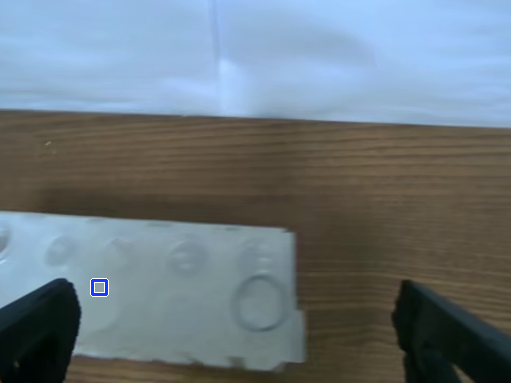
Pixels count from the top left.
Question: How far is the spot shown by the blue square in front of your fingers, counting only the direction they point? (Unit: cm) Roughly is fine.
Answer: Approx. 3 cm

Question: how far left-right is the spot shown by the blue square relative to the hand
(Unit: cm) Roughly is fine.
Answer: 6 cm left

